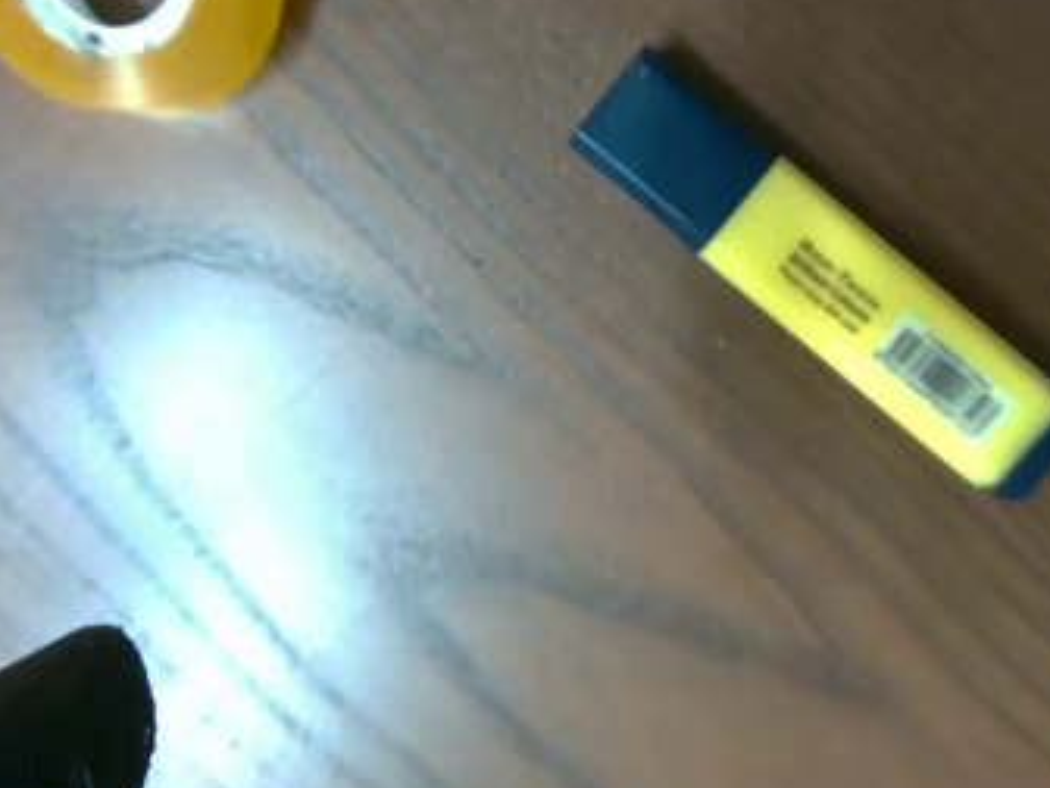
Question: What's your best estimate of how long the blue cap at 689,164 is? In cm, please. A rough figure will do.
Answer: 3 cm

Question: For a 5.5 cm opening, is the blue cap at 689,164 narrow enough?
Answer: Yes

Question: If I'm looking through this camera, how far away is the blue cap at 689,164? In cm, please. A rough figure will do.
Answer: 19 cm

